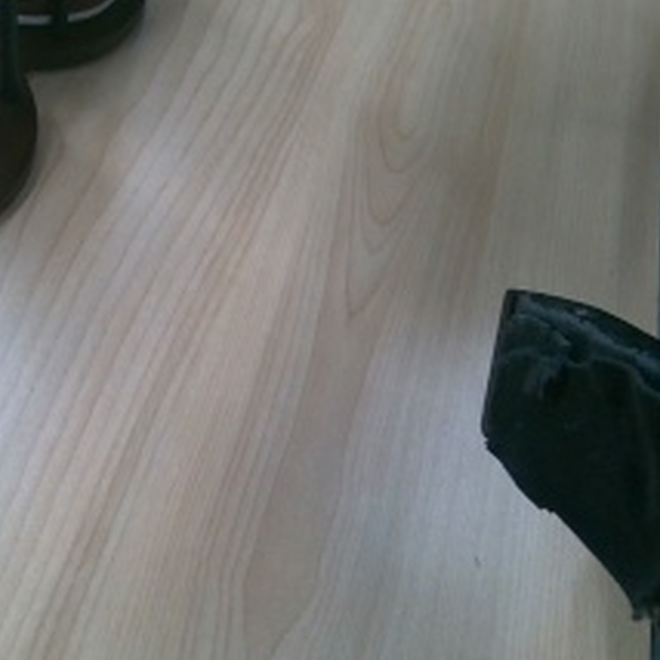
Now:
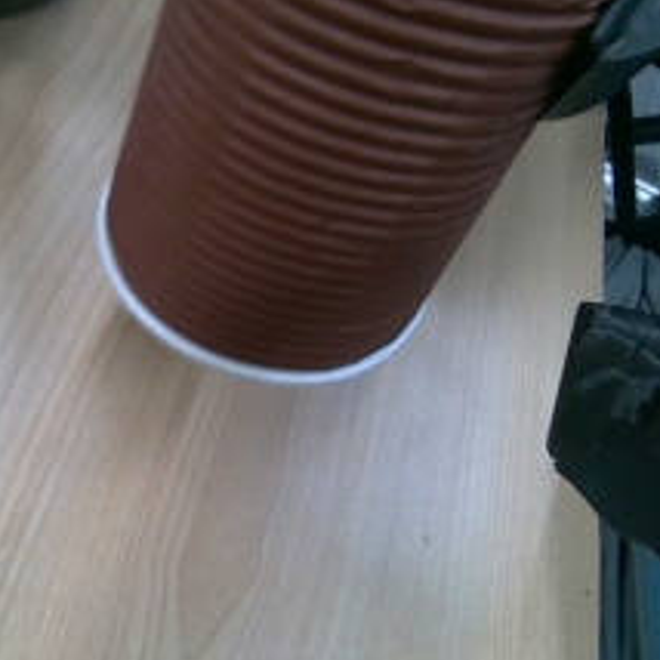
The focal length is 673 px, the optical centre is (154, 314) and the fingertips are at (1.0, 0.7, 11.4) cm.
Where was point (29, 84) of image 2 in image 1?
[100, 131]
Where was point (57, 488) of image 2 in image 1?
[132, 510]
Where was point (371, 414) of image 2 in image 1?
[423, 441]
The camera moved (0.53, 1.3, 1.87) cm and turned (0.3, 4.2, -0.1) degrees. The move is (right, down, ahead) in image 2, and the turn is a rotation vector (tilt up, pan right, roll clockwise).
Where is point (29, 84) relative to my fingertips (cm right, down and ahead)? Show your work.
Match in image 1: (100, 131)
Lens distortion: small
With the camera's turn undone = (100, 131) rotated by (-0.3, -4.2, 0.1) degrees = (50, 133)
Disparity in y = 133 - 84 = 49 px
Pixels from centre = 133 - 314 = -181 px
Depth = (focal length * move down - pixels from centre * move ahead) / disparity = (673 * 1.3 - (-181) * 1.87) / 49 = (874.9 - (-338.47)) / 49 = 1213.37 / 49 = 24.8 cm
Right of the camera = (x - centre x) * depth / focal length = (29 - 154) * 24.8 / 673 = -4.6 cm
Down from the camera = (y - centre y) * depth / focal length = (84 - 314) * 24.8 / 673 = -8.5 cm
Offset = (right, down, depth) - fingertips = (-4.6, -8.5, 24.8) - (1.0, 0.7, 11.4) = (-5.6, -9.2, 13.4) cm
Is that point where the fingertips would close? no
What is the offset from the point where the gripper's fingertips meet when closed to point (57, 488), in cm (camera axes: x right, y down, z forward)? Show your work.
Match in image 1: (132, 510)
Lens distortion: small
With the camera's turn undone = (132, 510) rotated by (-0.3, -4.2, 0.1) degrees = (82, 515)
Disparity in y = 515 - 488 = 27 px
Pixels from centre = 515 - 314 = 201 px
Depth = (focal length * move down - pixels from centre * move ahead) / disparity = (673 * 1.3 - 201 * 1.87) / 27 = (874.9 - 375.87) / 27 = 499.03 / 27 = 18.5 cm
Right of the camera = (x - centre x) * depth / focal length = (57 - 154) * 18.5 / 673 = -2.7 cm
Down from the camera = (y - centre y) * depth / focal length = (488 - 314) * 18.5 / 673 = 4.8 cm
Offset = (right, down, depth) - fingertips = (-2.7, 4.8, 18.5) - (1.0, 0.7, 11.4) = (-3.7, 4.1, 7.1) cm
Is that point where the fingertips would close? no
